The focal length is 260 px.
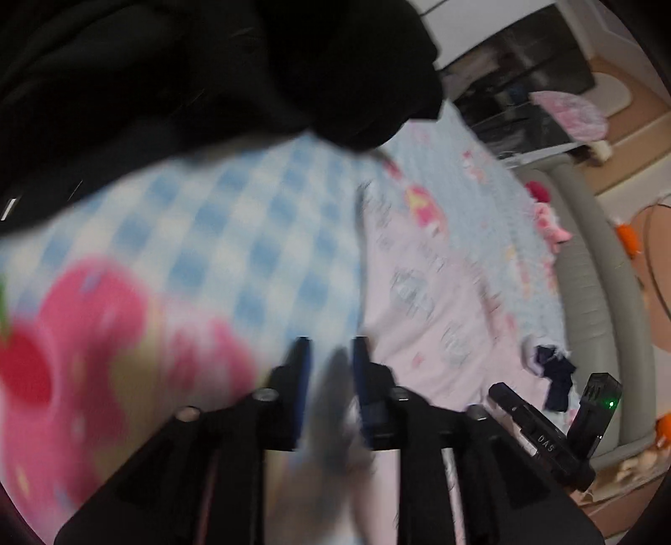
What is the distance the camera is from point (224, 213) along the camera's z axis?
4.39 inches

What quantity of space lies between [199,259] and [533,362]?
0.604 meters

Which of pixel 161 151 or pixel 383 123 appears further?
pixel 383 123

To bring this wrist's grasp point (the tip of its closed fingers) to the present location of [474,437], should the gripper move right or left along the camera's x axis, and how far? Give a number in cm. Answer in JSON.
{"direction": "right", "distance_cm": 4.2}

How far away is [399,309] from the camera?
175 mm

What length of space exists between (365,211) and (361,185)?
30mm

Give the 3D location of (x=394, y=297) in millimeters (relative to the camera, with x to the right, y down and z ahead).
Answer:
(46, 13, 176)

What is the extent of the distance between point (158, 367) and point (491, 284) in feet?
1.474

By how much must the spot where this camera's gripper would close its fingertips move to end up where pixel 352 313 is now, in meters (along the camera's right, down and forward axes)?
(0.013, -0.015, 0.012)

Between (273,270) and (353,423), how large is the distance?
0.087m

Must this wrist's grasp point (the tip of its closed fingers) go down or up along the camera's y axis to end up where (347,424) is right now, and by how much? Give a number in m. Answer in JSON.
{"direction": "down", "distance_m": 0.038}

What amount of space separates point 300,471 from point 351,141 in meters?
0.244

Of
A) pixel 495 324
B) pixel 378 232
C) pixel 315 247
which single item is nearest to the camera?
pixel 315 247

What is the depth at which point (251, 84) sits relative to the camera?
10.3 cm

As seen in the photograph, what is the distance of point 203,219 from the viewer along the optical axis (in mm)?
104

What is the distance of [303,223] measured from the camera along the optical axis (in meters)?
0.141

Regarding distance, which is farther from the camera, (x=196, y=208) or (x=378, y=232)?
(x=378, y=232)

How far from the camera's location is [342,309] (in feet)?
0.452

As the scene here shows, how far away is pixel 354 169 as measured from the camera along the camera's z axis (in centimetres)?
21.1

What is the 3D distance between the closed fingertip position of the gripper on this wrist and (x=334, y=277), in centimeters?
3.7

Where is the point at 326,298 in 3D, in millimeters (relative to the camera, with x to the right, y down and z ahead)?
(-2, 10, 133)

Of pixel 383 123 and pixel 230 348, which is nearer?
pixel 230 348

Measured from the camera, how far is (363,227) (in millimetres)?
181

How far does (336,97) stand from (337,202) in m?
0.084

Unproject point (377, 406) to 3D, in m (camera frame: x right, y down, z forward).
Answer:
(0.017, 0.045, 0.081)

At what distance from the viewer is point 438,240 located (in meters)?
0.274

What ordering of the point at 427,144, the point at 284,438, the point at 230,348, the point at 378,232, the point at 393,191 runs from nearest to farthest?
the point at 284,438, the point at 230,348, the point at 378,232, the point at 393,191, the point at 427,144
